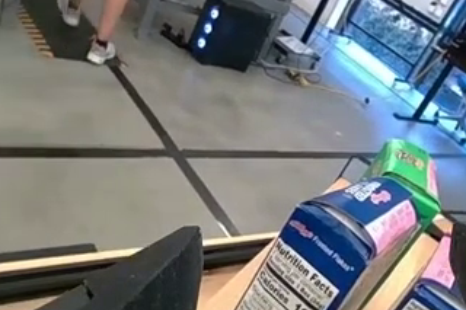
Query: Relative to the green box at (402, 162), is steering to the left a move toward or away from it?
Result: away from
Query: Pushing it away from the image centre, which direction does the small blue cardboard cereal box at (344, 235) go: right or left?
Result: right
Query: Which side should I shove the green box at (402, 162) from, right or left, so it slides out of the frame across the closer side edge?
Result: left
